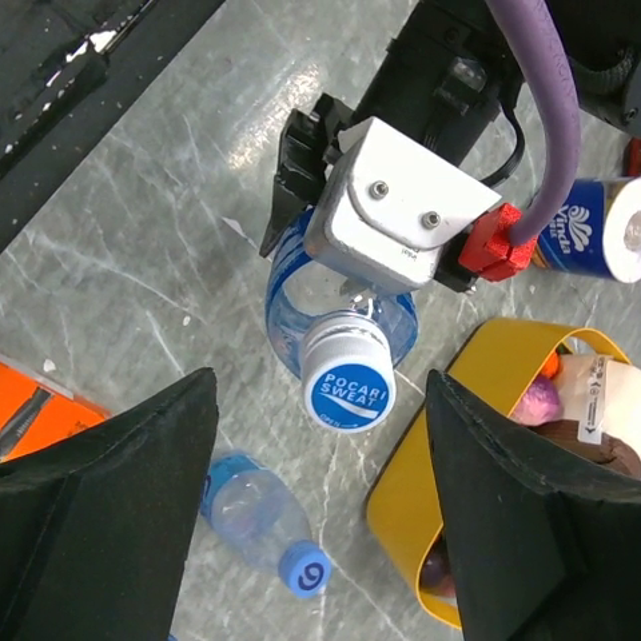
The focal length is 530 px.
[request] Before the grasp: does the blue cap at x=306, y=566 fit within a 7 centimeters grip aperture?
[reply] yes
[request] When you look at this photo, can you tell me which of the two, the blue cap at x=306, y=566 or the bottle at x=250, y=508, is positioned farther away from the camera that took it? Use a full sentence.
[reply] Measured from the camera, the farther of the blue cap at x=306, y=566 and the bottle at x=250, y=508 is the bottle.
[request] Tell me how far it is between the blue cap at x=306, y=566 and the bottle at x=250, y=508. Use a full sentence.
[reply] In the real scene, the blue cap at x=306, y=566 and the bottle at x=250, y=508 are separated by 7.2 centimeters, point to point.
